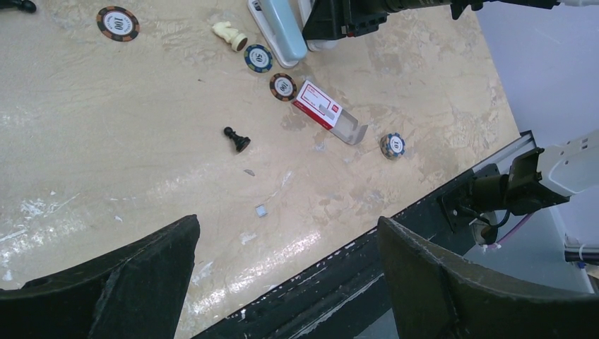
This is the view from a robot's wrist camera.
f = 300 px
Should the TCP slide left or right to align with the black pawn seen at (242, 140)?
left
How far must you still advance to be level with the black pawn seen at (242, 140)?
0.185 metres
